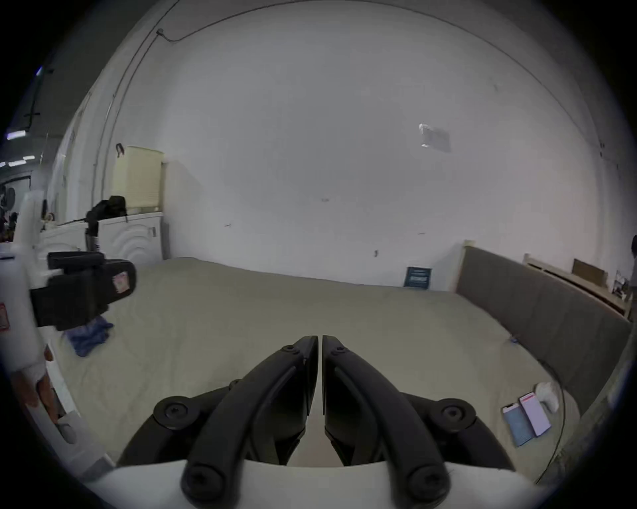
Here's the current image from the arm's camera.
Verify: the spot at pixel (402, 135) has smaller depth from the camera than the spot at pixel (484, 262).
no
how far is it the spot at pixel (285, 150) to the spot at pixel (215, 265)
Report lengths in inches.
34.0 inches
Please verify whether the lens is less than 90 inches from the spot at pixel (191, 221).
yes
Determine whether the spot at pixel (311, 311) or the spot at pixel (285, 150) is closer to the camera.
the spot at pixel (311, 311)
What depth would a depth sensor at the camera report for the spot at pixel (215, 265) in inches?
44.7 inches
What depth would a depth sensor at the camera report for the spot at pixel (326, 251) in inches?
44.6 inches
